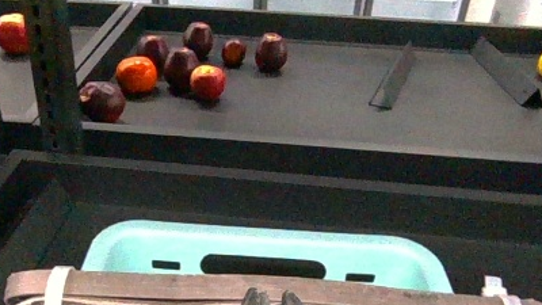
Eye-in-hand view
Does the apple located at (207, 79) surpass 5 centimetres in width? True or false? True.
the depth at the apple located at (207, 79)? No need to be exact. 114 centimetres.
